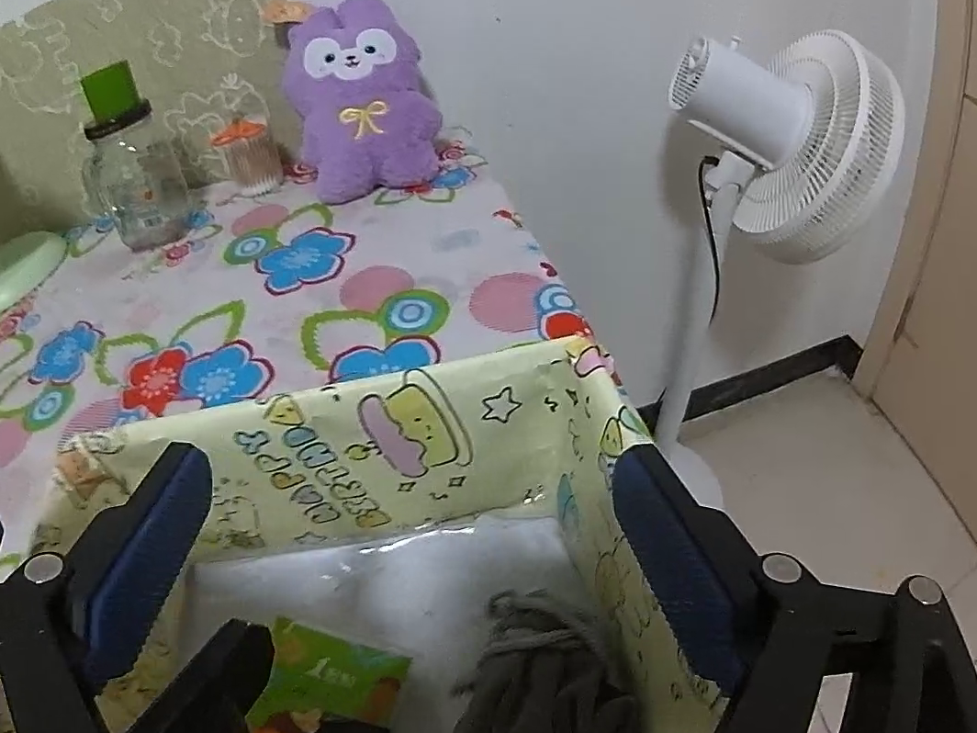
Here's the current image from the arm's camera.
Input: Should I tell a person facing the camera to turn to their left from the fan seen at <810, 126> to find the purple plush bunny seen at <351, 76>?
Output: no
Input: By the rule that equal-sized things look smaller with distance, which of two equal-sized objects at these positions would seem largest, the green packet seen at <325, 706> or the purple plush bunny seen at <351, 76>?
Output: the green packet
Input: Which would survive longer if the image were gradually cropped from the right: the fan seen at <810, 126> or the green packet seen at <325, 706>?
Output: the green packet
